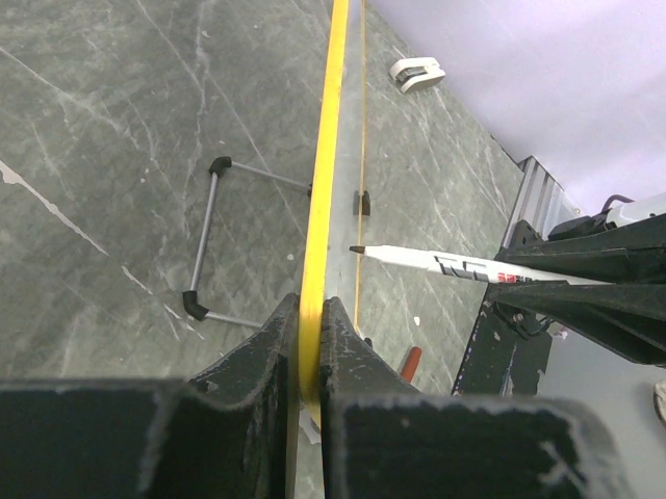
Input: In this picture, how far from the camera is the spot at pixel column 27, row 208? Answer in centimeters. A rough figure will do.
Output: 31 centimeters.
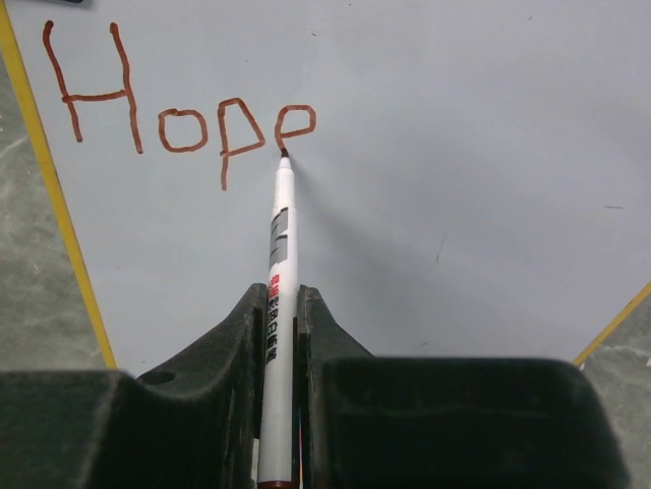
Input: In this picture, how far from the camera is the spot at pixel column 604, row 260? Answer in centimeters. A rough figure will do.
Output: 27 centimeters.
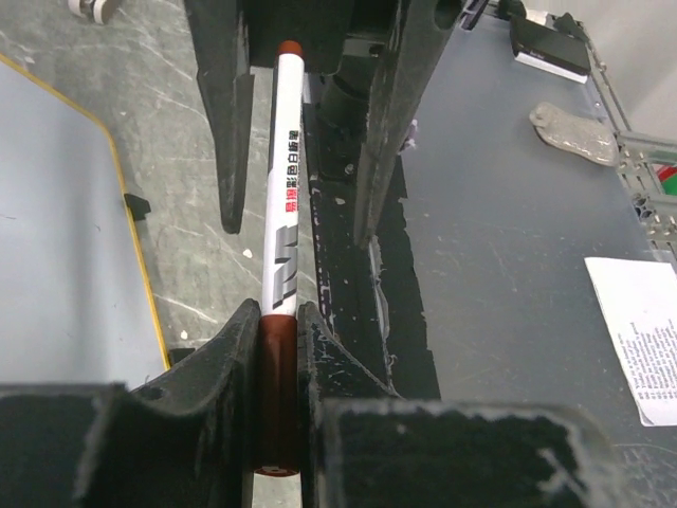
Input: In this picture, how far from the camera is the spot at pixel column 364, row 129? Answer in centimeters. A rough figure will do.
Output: 57 centimeters.
